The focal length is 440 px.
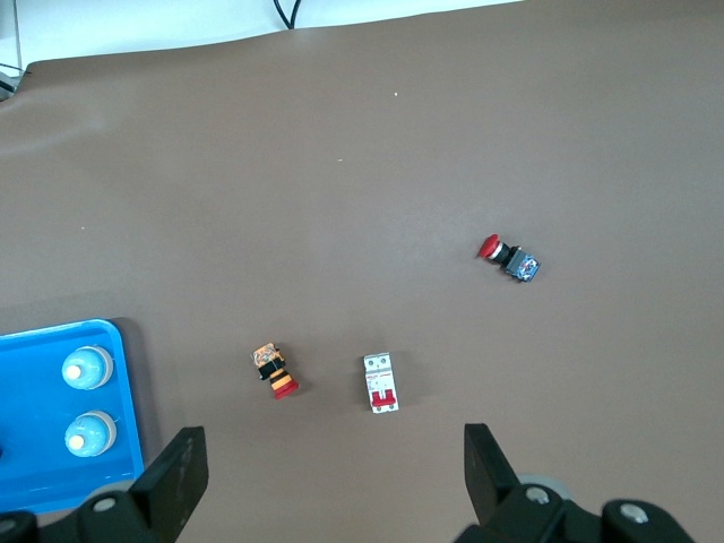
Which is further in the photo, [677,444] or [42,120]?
[42,120]

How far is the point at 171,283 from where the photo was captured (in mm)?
656

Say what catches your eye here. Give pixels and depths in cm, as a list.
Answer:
- tray (34,379): 66.0 cm
- bells (87,368): 61.9 cm

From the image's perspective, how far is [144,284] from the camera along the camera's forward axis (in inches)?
25.89

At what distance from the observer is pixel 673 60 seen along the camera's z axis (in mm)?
628

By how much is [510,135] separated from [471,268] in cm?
20.4

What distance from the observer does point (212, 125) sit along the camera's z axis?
0.656 m

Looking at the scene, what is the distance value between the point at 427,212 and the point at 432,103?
0.161 meters

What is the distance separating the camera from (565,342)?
632 millimetres

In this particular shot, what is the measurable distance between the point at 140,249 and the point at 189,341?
0.157m

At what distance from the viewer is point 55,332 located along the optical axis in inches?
24.67

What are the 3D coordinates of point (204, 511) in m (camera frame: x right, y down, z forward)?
(-0.241, 0.358, 0.652)

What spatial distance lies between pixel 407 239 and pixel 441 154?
0.134m

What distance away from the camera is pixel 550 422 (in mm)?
632

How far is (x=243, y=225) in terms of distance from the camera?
0.653 meters

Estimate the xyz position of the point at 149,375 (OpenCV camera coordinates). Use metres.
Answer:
(-0.324, 0.153, 0.656)
